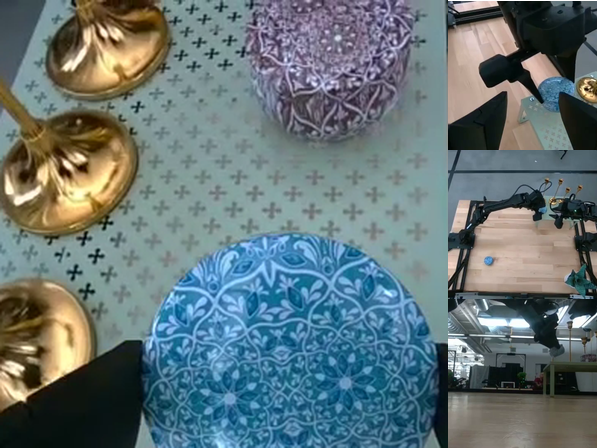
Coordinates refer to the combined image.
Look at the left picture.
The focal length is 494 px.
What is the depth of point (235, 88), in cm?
22.7
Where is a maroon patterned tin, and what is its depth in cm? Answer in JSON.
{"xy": [333, 61], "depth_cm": 17.2}
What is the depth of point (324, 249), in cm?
9.6
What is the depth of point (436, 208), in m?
0.183
